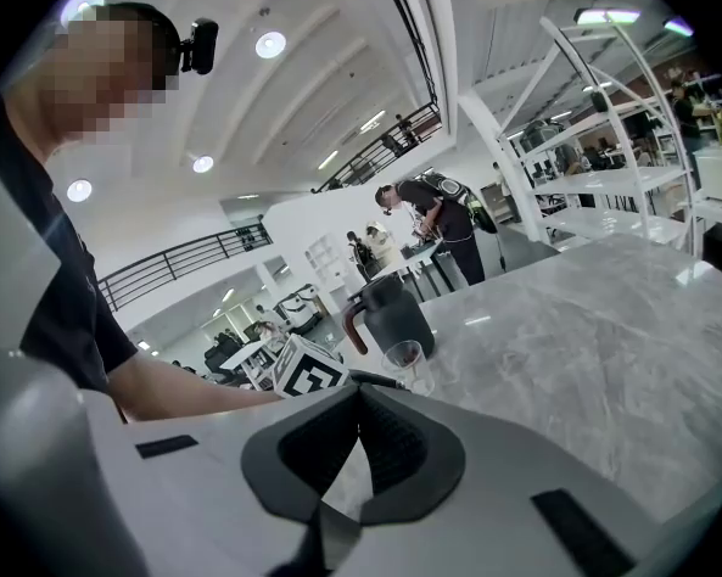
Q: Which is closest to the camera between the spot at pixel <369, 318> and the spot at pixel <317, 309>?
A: spot at pixel <369, 318>
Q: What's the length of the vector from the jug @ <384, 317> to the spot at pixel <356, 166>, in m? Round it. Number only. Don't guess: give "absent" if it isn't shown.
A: 6.0
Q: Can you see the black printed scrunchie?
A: No
